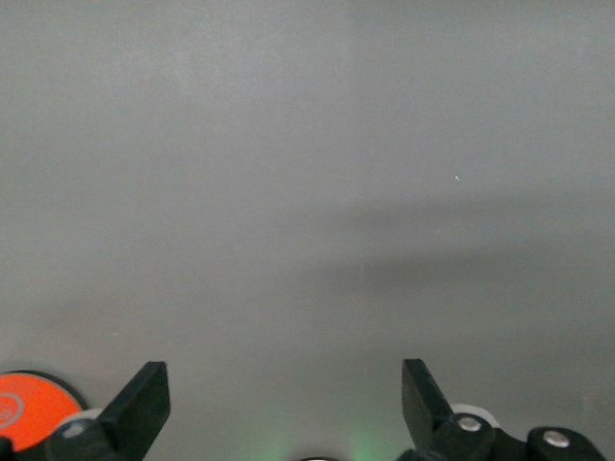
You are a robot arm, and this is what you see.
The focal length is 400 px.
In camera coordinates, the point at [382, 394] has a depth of 640 millimeters.
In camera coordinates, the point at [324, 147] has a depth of 526 millimeters.
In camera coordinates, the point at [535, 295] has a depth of 592 millimeters.
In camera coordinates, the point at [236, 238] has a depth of 561 millimeters.
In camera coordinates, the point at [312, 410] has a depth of 648 millimeters.
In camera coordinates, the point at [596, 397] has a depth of 645 millimeters.
